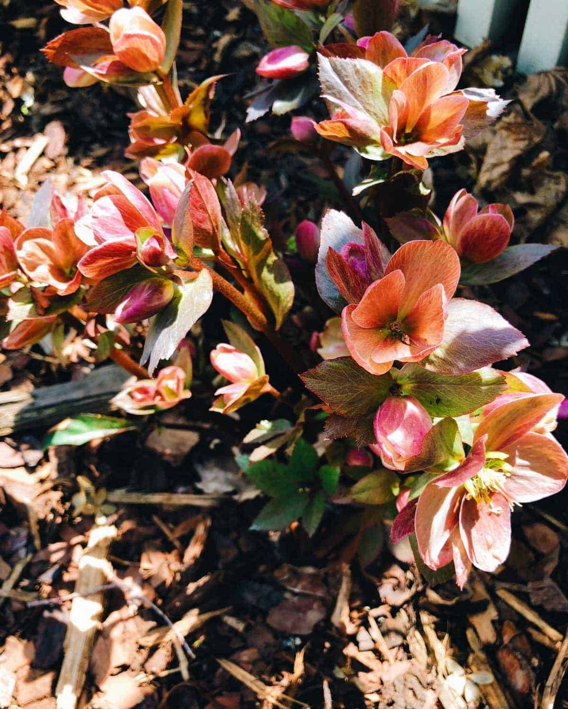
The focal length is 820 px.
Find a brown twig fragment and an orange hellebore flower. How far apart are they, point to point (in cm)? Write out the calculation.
Brown twig fragment: pixel (528, 614), depth ~ 52.9 cm
Orange hellebore flower: pixel (403, 308), depth ~ 35.5 cm
Difference in the image plane ~ 21.6 cm
Depth difference = 52.9 - 35.5 = 17.4 cm
Total distance = sqrt(difference in the image plane**2 + depth difference**2) = sqrt(21.6**2 + 17.4**2) = 27.7 cm
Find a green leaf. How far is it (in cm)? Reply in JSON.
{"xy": [264, 263], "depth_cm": 44.6}
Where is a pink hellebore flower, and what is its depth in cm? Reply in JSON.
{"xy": [401, 100], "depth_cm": 37.2}
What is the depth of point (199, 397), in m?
0.570
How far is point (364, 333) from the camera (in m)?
0.348
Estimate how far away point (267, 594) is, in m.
0.559
